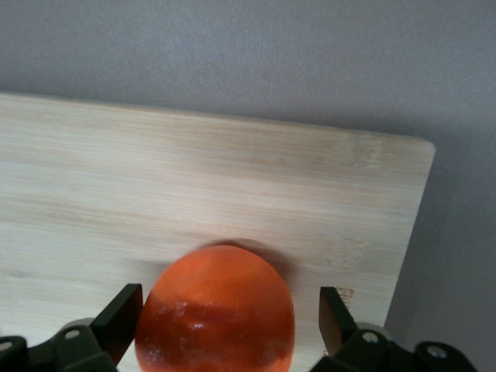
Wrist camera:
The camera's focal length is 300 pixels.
Input: Could you estimate how far the orange located at <215, 308> is from the camera? [cm]
Output: 12.4 centimeters
Input: Q: lateral offset of the orange located at <215, 308> from the end effector's fingertips. [cm]
Output: 0.4 centimeters left
